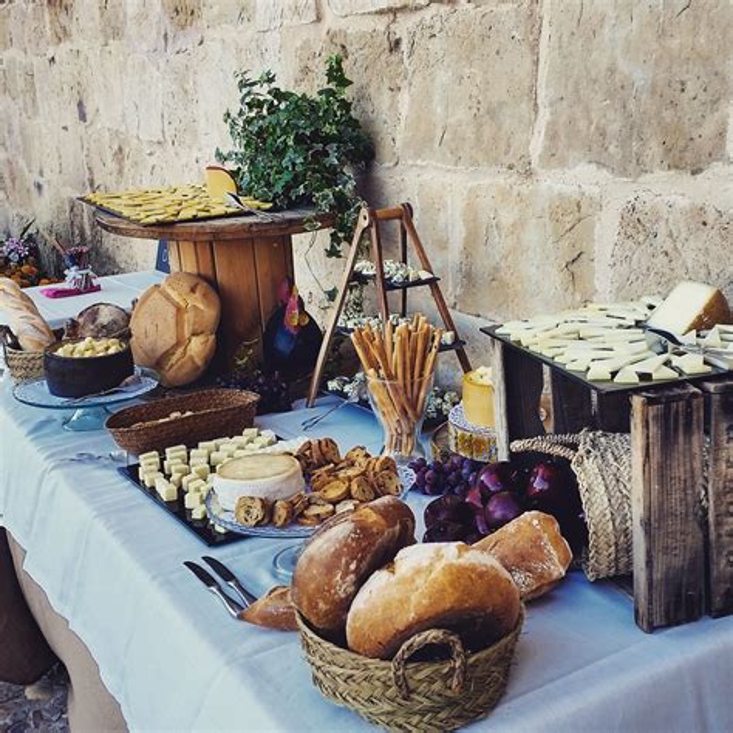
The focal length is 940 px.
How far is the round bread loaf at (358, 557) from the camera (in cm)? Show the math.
Opposite edges: (398, 497), (305, 622)
Real size: about 13.5 cm
Apparent size = sqrt((398 - 305)^2 + (622 - 497)^2) = 156 px
Distance from the camera = focal length * real size / apparent size = 940 * 13.5 / 156 = 81.3 cm
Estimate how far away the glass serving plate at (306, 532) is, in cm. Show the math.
Opposite edges: (206, 511), (414, 482)
Real size: about 24.0 cm
Apparent size = sqrt((414 - 206)^2 + (511 - 482)^2) = 210 px
Distance from the camera = focal length * real size / apparent size = 940 * 24.0 / 210 = 107.4 cm
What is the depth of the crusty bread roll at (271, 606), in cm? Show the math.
Opposite edges: (238, 614), (296, 614)
Real size: about 5.7 cm
Apparent size = 296 - 238 = 58 px
Distance from the camera = focal length * real size / apparent size = 940 * 5.7 / 58 = 92.4 cm
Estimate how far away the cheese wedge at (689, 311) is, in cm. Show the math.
Opposite edges: (646, 323), (727, 300)
Real size: about 9.5 cm
Apparent size = sqrt((727 - 646)^2 + (323 - 300)^2) = 84 px
Distance from the camera = focal length * real size / apparent size = 940 * 9.5 / 84 = 106.3 cm
